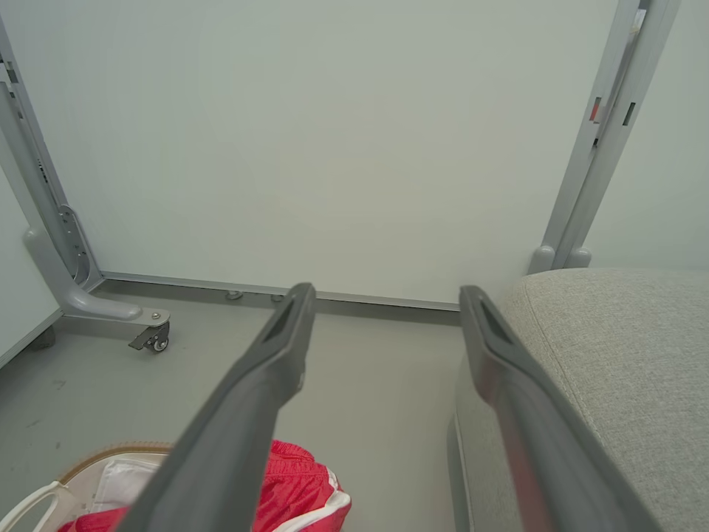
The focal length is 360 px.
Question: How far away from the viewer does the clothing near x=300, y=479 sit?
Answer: Depth: 38.1 centimeters.

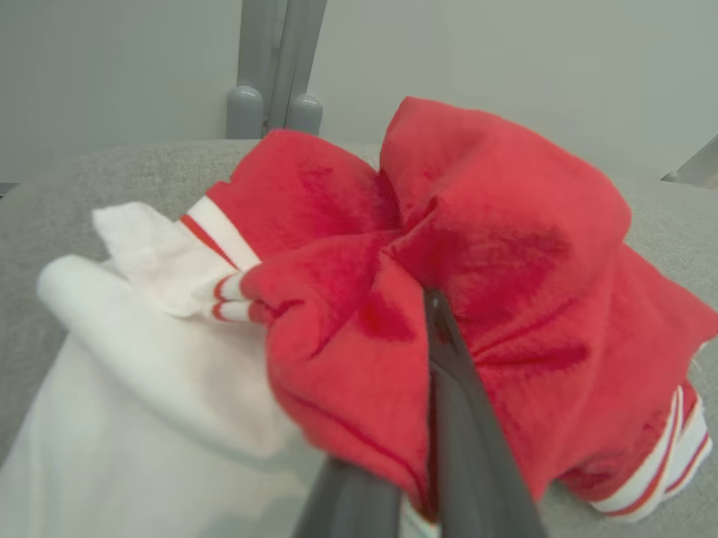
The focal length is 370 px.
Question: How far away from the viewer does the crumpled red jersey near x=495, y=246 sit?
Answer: Depth: 8.4 centimeters.

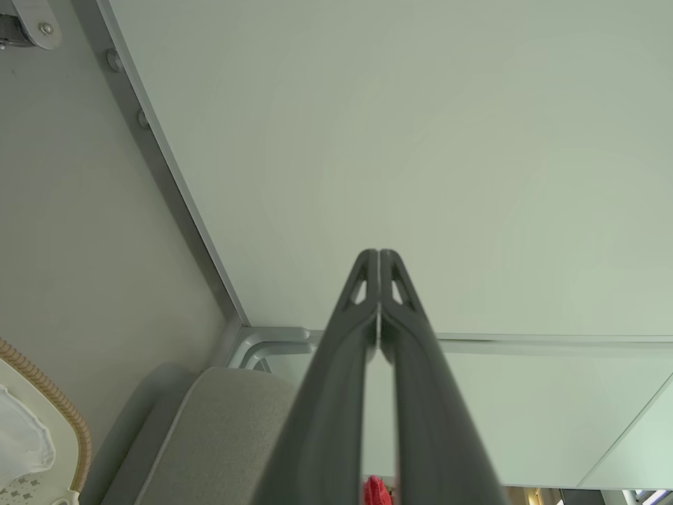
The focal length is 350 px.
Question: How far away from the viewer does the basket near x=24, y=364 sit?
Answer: Depth: 33.9 centimeters.

